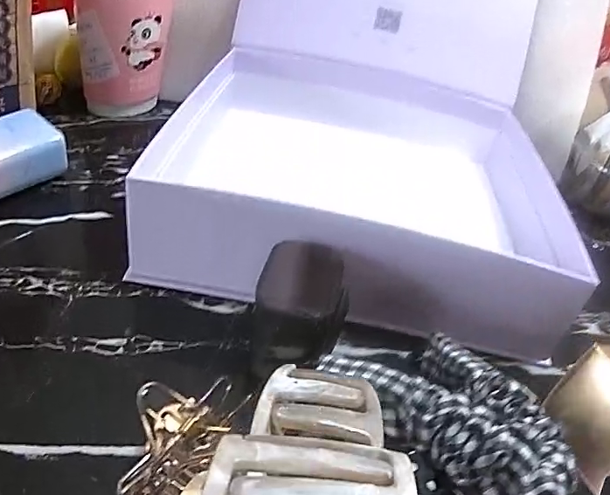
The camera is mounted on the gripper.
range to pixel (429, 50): 40.1 cm.
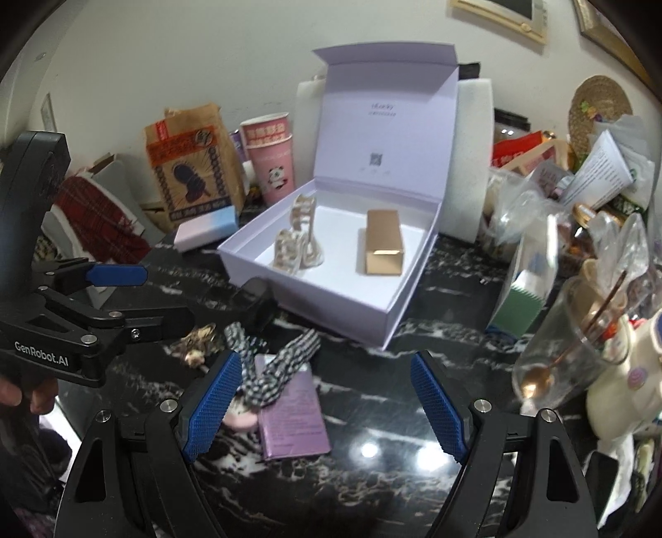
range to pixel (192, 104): 60.2 cm.
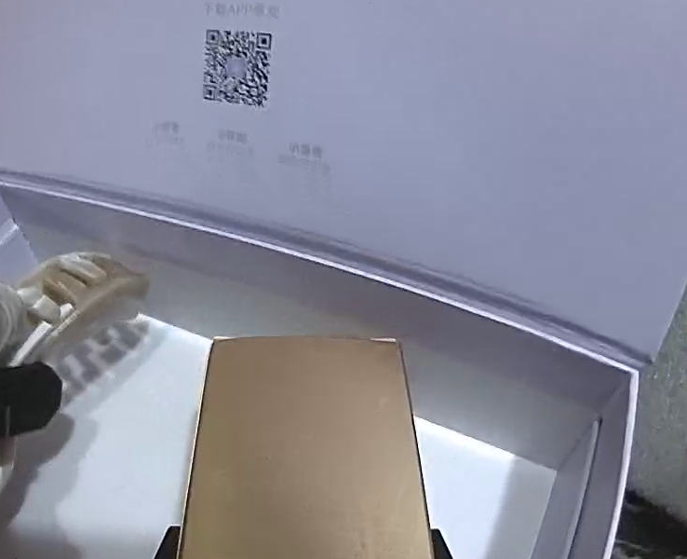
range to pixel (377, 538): 9.0 cm.
